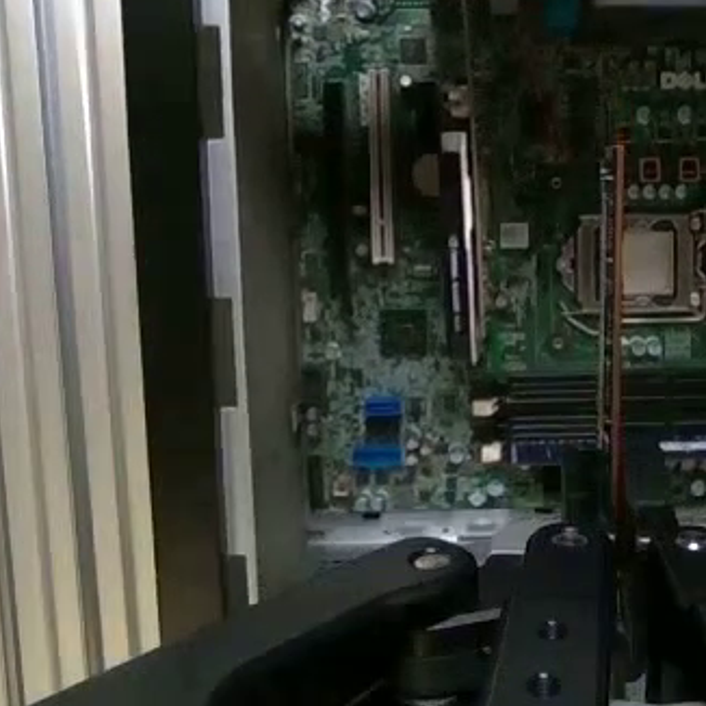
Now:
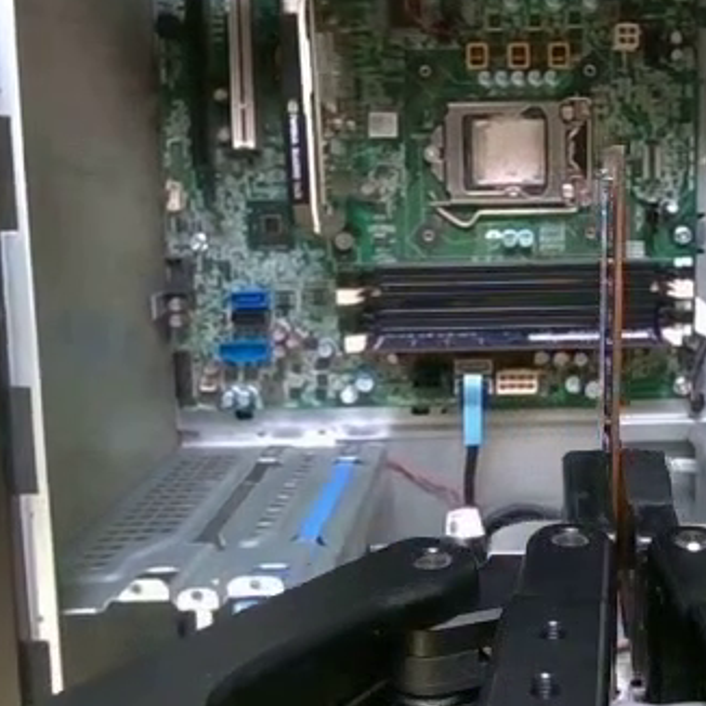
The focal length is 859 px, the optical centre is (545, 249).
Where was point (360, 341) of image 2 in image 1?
[496, 450]
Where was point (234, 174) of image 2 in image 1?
[368, 284]
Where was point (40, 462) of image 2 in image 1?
hidden
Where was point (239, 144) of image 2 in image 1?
[378, 259]
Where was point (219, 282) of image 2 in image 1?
[352, 389]
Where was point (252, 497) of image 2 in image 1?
hidden
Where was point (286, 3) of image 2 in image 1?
[445, 138]
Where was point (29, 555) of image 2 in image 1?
out of view
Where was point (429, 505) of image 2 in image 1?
hidden
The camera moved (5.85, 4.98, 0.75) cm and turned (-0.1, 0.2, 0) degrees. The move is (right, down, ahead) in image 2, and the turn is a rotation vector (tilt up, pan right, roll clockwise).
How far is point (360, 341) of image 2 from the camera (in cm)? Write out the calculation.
In image 1: (496, 450)
Lens distortion: small
Corrected for the turn = (496, 450) rotated by (0.1, -0.2, 0) degrees = (493, 448)
Parallax in x = 493 - 360 = 133 px
Pixels from centre = 493 - 545 = -52 px
Depth = (focal length * move right - pixels from centre * move ahead) / parallax = (859 * 5.85 - (-52) * 0.75) / 133 = (5025.15 - (-39)) / 133 = 5064.15 / 133 = 38.1 cm
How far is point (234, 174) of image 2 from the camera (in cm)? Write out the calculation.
In image 1: (368, 284)
Lens distortion: small
Corrected for the turn = (368, 284) rotated by (0.1, -0.2, 0) degrees = (365, 283)
Parallax in x = 365 - 234 = 131 px
Pixels from centre = 365 - 545 = -180 px
Depth = (focal length * move right - pixels from centre * move ahead) / parallax = (859 * 5.85 - (-180) * 0.75) / 131 = (5025.15 - (-135)) / 131 = 5160.15 / 131 = 39.4 cm
